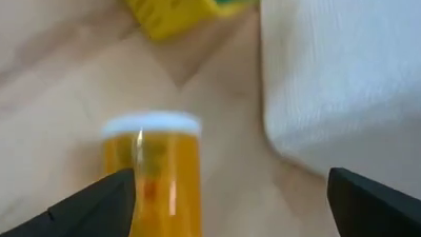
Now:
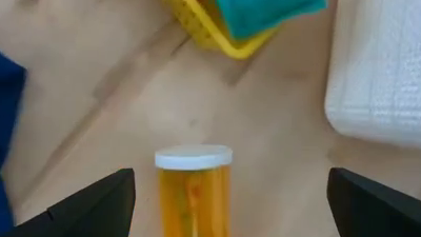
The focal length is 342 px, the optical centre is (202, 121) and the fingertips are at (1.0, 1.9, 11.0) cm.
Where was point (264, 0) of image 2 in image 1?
out of view
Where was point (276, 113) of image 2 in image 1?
[223, 126]
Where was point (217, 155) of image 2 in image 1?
[194, 119]
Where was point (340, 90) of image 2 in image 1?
[282, 103]
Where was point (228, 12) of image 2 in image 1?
out of view
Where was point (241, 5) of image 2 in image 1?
out of view
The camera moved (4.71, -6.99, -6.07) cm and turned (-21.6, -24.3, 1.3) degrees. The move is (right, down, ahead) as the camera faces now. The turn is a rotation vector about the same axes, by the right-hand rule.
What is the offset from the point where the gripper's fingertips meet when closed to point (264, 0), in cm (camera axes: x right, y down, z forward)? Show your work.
Match in image 1: out of view, so can't triangulate
Estimated depth ~ 15.6 cm
Right of the camera = (x - centre x) * depth / focal length = (264 - 202) * 15.6 / 342 = 2.8 cm
Down from the camera = (y - centre y) * depth / focal length = (0 - 121) * 15.6 / 342 = -5.5 cm
From the fingertips = (right, down, depth) - fingertips = (2.8, -5.5, 15.6) - (1.0, 1.9, 11.0) = (1.8, -7.4, 4.6) cm
Between the fingers? no
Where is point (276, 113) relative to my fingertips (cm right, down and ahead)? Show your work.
Match in image 1: (223, 126)
Lens distortion: small
Without the rotation = (223, 126) rotated by (21.6, 24.3, -1.3) degrees = (391, -22)
Disparity in y = -22 - 113 = -135 px
Pixels from centre = -22 - 121 = -143 px
Depth = (focal length * move down - pixels from centre * move ahead) / disparity = (342 * (-6.99) - (-143) * (-6.07)) / (-135) = (-2390.58 - 868.01) / (-135) = -3258.59 / (-135) = 24.1 cm
Right of the camera = (x - centre x) * depth / focal length = (276 - 202) * 24.1 / 342 = 5.2 cm
Down from the camera = (y - centre y) * depth / focal length = (113 - 121) * 24.1 / 342 = -0.6 cm
From the fingertips = (right, down, depth) - fingertips = (5.2, -0.6, 24.1) - (1.0, 1.9, 11.0) = (4.2, -2.5, 13.1) cm
Between the fingers? no
